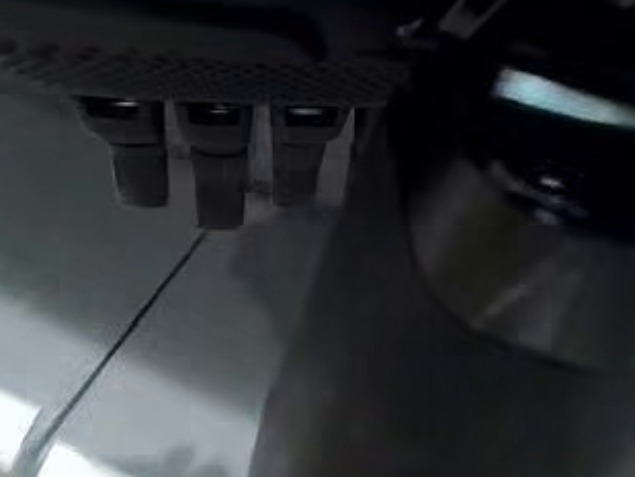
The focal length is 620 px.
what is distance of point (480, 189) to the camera 4.9 centimetres
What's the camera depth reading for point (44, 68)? 7.0 centimetres
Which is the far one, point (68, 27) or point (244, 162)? Point (244, 162)
